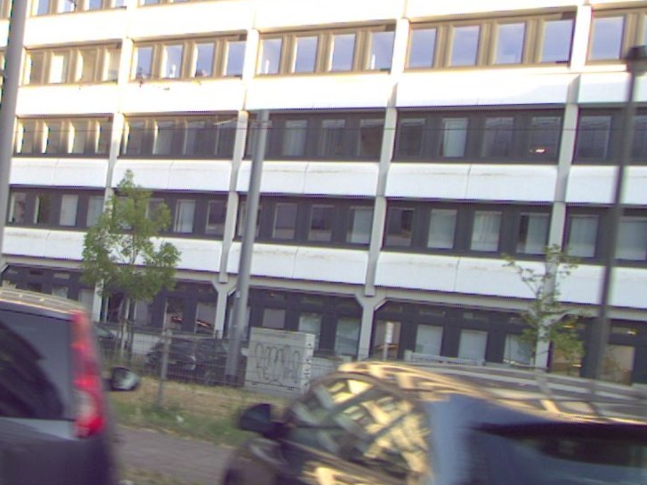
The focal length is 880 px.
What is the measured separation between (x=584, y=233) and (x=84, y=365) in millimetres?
29711

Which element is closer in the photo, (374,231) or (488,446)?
(488,446)

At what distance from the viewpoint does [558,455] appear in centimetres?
255

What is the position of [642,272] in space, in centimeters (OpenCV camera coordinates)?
(983, 103, 3055)

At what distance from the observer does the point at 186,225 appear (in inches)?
1449

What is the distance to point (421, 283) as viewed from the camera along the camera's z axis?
1282 inches

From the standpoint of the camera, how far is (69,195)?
38736mm

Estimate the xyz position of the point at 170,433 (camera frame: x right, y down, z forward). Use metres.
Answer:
(-1.81, 2.20, 10.27)

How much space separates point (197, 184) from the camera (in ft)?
118

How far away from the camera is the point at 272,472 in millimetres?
4180

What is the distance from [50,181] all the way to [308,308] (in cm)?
1349

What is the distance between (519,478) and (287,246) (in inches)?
1271

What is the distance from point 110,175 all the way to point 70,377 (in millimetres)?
35546

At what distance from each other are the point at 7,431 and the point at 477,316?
3006 cm

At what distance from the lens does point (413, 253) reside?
3299cm

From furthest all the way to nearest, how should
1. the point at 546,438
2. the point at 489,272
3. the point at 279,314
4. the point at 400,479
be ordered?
the point at 279,314
the point at 489,272
the point at 400,479
the point at 546,438

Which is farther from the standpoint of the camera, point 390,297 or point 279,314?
point 279,314

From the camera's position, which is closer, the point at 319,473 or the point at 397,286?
the point at 319,473

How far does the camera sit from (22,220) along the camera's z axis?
129 ft

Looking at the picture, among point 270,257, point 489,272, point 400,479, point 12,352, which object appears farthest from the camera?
point 270,257

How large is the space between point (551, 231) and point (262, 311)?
1067 cm

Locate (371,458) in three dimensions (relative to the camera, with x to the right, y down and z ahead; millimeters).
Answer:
(179, 788, 3373)

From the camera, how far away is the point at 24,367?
356 cm
